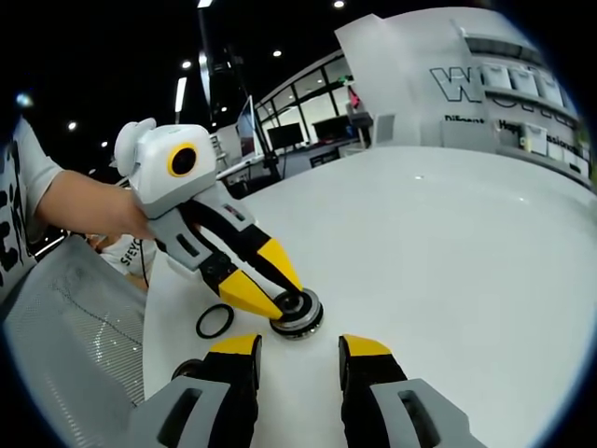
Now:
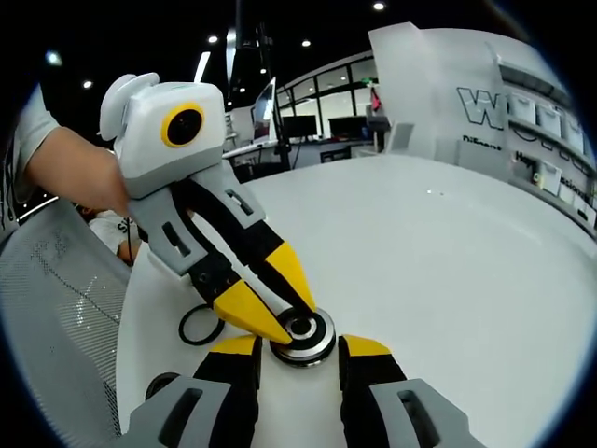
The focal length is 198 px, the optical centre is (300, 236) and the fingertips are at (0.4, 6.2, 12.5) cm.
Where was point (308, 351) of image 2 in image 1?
[299, 321]
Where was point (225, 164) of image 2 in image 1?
[219, 185]
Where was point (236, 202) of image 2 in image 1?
[231, 212]
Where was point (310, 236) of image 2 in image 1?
[301, 236]
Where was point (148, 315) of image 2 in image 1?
[169, 318]
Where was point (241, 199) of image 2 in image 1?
[235, 210]
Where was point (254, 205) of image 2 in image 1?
[245, 213]
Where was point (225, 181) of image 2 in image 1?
[221, 198]
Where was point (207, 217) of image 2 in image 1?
[210, 228]
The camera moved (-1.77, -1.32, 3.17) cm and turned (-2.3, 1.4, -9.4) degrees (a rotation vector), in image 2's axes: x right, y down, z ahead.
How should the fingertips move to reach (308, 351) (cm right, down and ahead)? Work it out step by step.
In image 1: (299, 321)
Lens distortion: too large to triangulate
Estimated depth: about 10.0 cm
Right of the camera: about 0.4 cm
Down from the camera: about 6.5 cm
From the fingertips = (right, down, depth) - fingertips = (0.4, 6.5, 10.0) - (0.4, 6.2, 12.5) = (0.0, 0.3, -2.5) cm
Between the fingers? maybe
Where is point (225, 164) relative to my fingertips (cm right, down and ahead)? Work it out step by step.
In image 1: (219, 185)
Lens distortion: small
Without the rotation = (219, 185) rotated by (2.3, -1.4, 9.4) degrees = (223, 163)
Shift in x = 223 - 225 = -2 px, too small to triangulate
Estimated depth: about 13.8 cm
Right of the camera: about -5.8 cm
Down from the camera: about -5.6 cm
From the fingertips = (right, down, depth) - fingertips = (-5.8, -5.6, 13.8) - (0.4, 6.2, 12.5) = (-6.2, -11.8, 1.3) cm
Between the fingers? no
